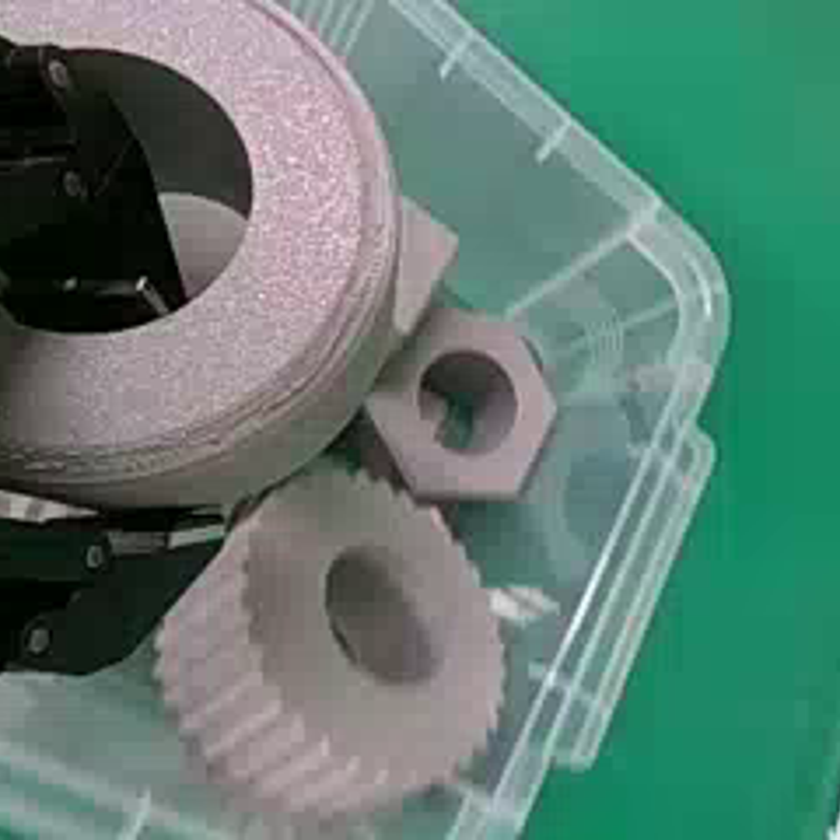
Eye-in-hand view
**Question:** Split the photo with one vertical cut so the hex nut at [470, 365] and the gear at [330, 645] land in different parts: is the gear in the left or right part?
[1] left [2] right
**Answer:** 1

**Question:** If the gear slides left in the image, does the sideways gap between it and the hex nut at [470, 365] get smaller?
[1] no [2] yes
**Answer:** 1

**Question:** Pulled directly away from the camera, would the gear lead the way ahead of the hex nut at [470, 365]?
[1] no [2] yes
**Answer:** 1

**Question:** If a second camera were placed far out along the first camera's view direction, facing back at it, which object would it see as closer, the hex nut at [470, 365] or the gear?
[1] the hex nut [2] the gear
**Answer:** 1

